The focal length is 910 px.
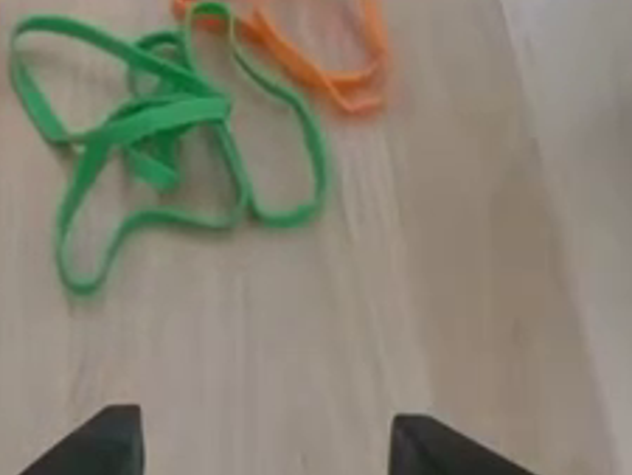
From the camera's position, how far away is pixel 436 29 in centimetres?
30.5

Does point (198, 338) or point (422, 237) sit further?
point (422, 237)

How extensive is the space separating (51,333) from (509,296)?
0.412 feet

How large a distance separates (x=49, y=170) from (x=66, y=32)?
0.045 m

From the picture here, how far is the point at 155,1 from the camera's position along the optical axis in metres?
0.285

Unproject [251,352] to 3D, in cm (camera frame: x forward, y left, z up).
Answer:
(23.5, 1.7, -3.0)

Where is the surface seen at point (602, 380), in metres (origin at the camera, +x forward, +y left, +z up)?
(0.255, -0.076, -0.039)

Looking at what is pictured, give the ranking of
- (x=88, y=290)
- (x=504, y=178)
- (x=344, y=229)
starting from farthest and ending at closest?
(x=504, y=178) → (x=344, y=229) → (x=88, y=290)

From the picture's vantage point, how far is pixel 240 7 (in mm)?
290

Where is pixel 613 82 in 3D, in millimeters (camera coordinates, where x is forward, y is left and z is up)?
(310, -93, 49)

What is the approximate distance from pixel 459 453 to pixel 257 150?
18.2 cm

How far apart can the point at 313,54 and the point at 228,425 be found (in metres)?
0.123

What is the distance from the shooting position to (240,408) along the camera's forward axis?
0.227 m

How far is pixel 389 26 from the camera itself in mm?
301

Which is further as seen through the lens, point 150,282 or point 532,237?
point 532,237

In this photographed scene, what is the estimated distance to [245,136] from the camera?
26.8 cm

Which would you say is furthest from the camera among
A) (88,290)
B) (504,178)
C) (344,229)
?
(504,178)

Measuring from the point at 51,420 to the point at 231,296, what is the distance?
0.058 m

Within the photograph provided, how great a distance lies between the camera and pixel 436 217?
0.882 ft

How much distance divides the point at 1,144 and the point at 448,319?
0.132m

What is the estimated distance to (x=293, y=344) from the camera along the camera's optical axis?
239 mm

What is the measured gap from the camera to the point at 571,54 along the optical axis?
31.2 centimetres

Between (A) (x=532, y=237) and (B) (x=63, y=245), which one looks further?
(A) (x=532, y=237)
